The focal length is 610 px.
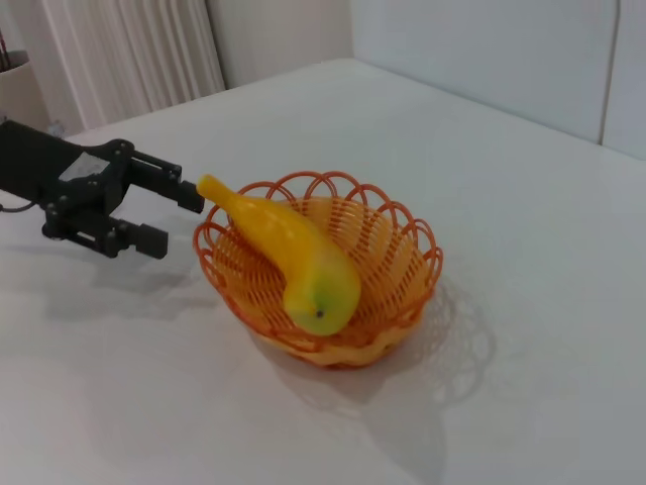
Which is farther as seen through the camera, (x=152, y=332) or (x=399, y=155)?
(x=399, y=155)

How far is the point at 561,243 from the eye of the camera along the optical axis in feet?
1.329

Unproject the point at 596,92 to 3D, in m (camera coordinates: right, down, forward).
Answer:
(0.216, -0.123, 0.501)

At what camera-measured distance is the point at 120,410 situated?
1.077ft

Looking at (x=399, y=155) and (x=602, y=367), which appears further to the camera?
(x=399, y=155)

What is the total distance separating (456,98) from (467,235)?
271 mm

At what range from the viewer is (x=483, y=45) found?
595 millimetres

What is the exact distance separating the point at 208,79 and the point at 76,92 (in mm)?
362

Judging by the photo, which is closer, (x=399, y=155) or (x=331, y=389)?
(x=331, y=389)

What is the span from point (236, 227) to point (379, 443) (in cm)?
17.9

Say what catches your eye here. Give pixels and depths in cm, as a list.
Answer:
- radiator (132,52): 166.8 cm

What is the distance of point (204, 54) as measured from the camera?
175.3 centimetres

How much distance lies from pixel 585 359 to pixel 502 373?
44 mm

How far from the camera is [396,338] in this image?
1.032ft

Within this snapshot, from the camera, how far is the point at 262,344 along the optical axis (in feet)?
1.174

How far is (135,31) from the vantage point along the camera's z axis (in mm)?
1642

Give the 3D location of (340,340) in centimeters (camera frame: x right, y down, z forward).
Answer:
(0.6, 4.8, 30.1)

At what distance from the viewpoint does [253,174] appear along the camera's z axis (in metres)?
0.555
